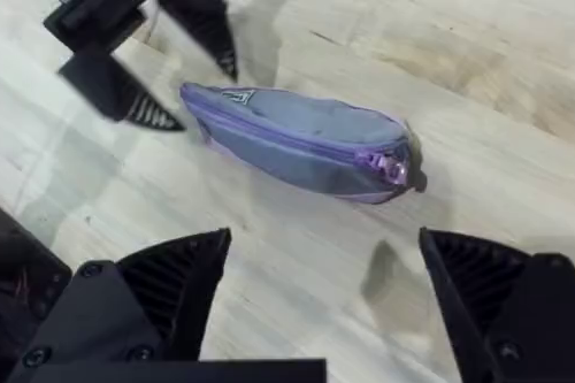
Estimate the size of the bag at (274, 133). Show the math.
True size ≈ 21.0 cm
Opposite edges: (190, 113), (419, 168)
Size in pixels = sqrt((419 - 190)^2 + (168 - 113)^2) = 236 px
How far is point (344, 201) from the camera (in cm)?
40.6
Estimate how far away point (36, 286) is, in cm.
52.1
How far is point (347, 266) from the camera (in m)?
0.40
